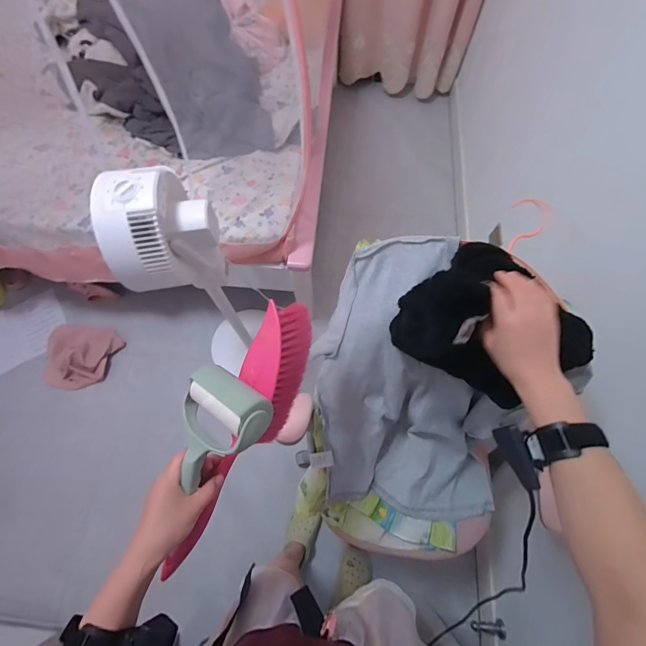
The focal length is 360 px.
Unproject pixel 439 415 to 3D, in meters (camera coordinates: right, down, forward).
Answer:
(0.223, 0.177, 0.686)

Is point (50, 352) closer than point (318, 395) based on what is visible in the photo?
No

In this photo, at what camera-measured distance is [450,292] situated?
0.501 m

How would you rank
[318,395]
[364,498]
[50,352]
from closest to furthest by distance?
[318,395] → [364,498] → [50,352]

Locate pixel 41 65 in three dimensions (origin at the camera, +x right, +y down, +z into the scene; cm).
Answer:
(-94.9, -86.9, 120.4)

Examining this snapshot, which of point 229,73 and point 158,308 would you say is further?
point 158,308

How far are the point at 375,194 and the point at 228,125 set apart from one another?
37.81 inches

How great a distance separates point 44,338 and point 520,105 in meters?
2.176

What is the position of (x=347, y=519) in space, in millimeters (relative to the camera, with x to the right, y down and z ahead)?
(53, 437, 793)

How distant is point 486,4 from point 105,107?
159.1 centimetres

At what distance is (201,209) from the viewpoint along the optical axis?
2.338ft

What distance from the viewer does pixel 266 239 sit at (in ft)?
3.453

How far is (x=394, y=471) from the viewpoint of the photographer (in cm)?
78.6

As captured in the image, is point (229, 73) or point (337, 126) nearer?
point (229, 73)

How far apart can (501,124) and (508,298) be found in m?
1.431

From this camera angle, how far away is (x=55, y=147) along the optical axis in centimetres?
115.9

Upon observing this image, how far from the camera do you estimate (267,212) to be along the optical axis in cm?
105.3

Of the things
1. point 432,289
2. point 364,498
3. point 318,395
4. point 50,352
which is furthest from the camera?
point 50,352

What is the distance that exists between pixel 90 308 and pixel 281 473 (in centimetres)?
107.4

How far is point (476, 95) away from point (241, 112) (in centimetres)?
112.5

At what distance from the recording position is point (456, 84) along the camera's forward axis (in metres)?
1.832

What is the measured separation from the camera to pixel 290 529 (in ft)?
3.958

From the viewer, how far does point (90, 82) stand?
1156mm
